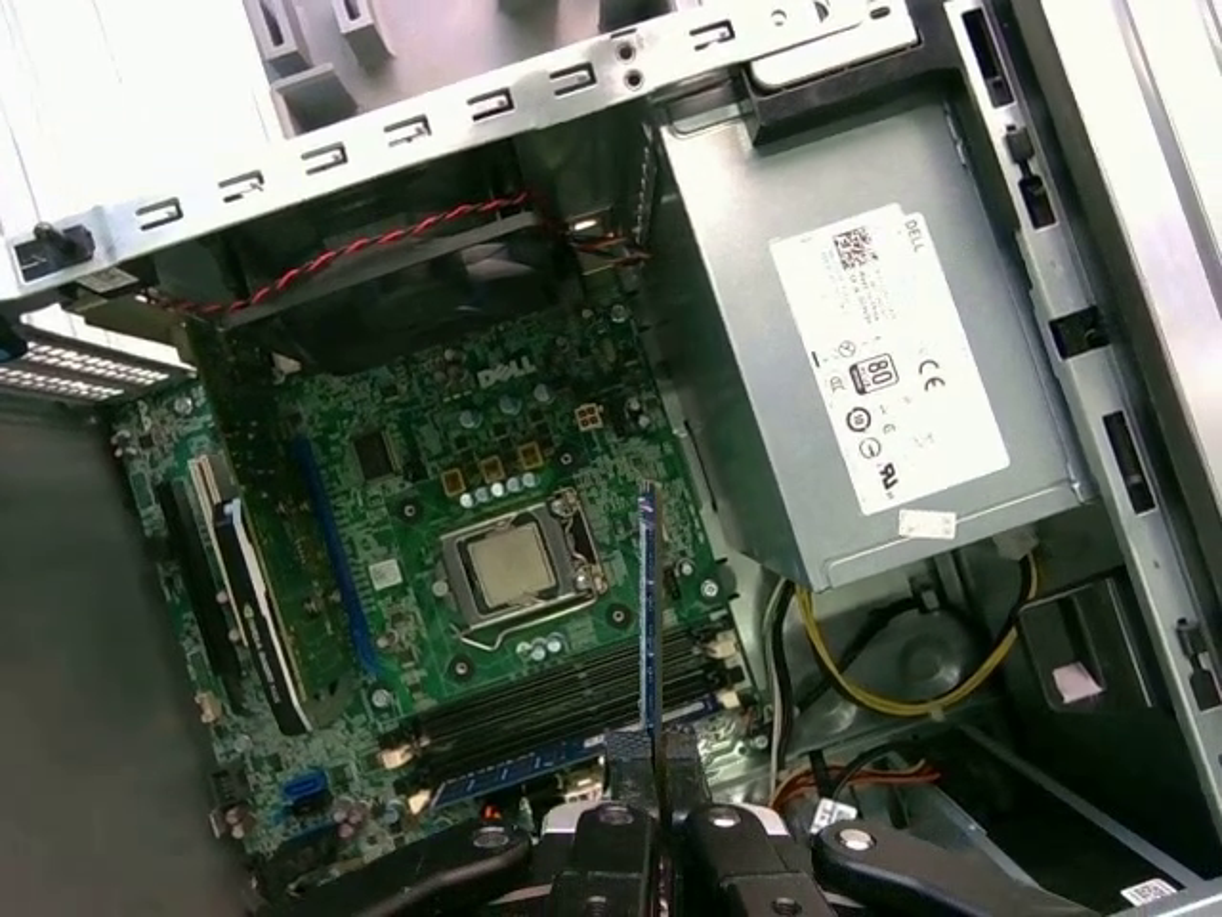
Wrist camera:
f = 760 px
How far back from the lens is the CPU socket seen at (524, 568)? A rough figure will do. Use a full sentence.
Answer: The CPU socket seen at (524, 568) sits 34 cm from the camera.
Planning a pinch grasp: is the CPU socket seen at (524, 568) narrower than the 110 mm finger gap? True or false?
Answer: True.
